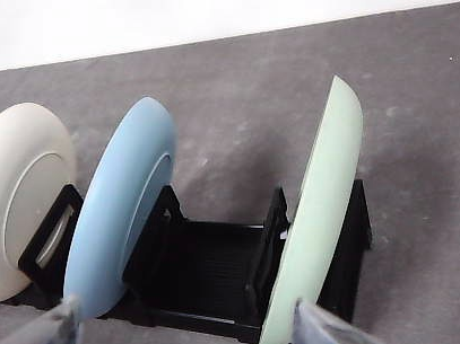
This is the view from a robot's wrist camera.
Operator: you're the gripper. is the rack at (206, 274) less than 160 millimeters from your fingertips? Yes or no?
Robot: no
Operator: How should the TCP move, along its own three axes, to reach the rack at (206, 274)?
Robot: right: 19 millimeters, down: 156 millimeters, forward: 316 millimeters
